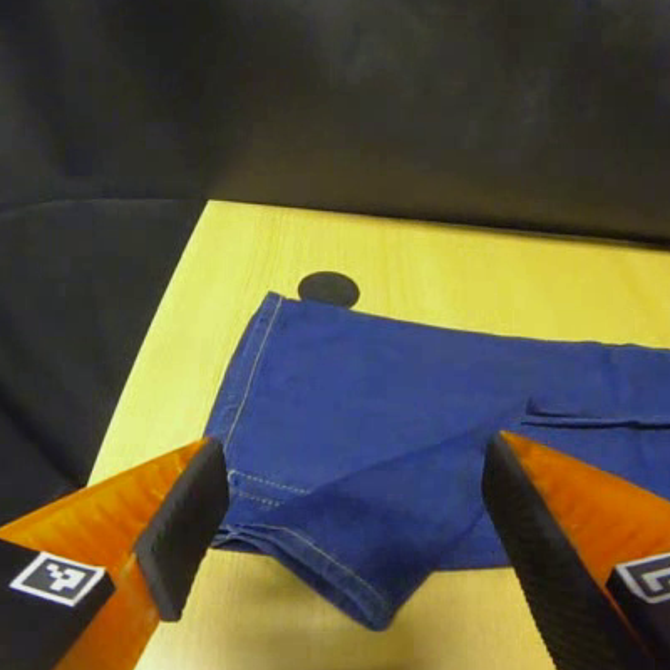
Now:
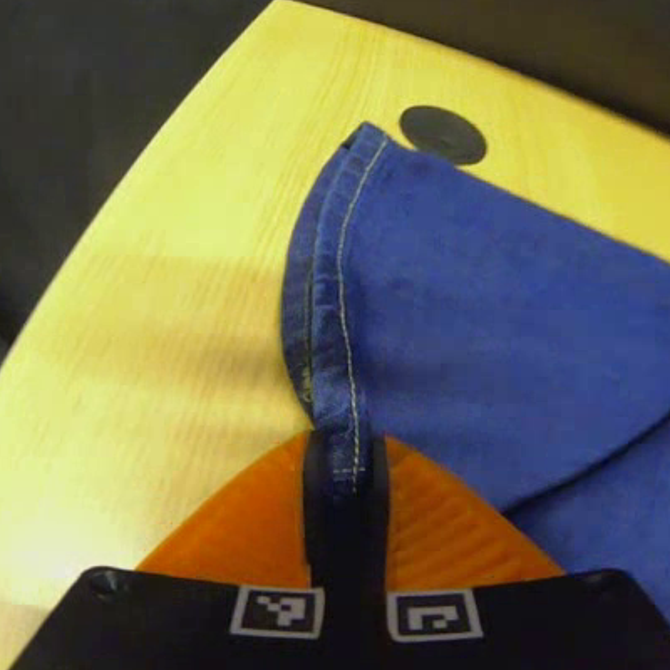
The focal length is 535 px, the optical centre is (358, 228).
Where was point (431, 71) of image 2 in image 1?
[323, 236]
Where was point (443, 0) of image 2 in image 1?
[317, 183]
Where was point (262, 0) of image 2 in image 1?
[199, 205]
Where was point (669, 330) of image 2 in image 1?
[486, 385]
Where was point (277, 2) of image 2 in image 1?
[210, 204]
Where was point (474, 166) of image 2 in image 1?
[352, 305]
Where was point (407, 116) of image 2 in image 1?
[305, 281]
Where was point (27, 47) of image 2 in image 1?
[43, 256]
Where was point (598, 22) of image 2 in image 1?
[430, 171]
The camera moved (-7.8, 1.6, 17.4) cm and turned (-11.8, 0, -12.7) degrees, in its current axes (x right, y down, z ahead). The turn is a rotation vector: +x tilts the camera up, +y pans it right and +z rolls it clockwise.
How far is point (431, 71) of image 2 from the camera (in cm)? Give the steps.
In image 1: (323, 236)
Lens distortion: too large to triangulate
Depth by eye ≈ 36.8 cm
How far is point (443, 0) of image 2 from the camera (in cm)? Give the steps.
In image 1: (317, 183)
Lens distortion: too large to triangulate
Depth by eye ≈ 35.2 cm
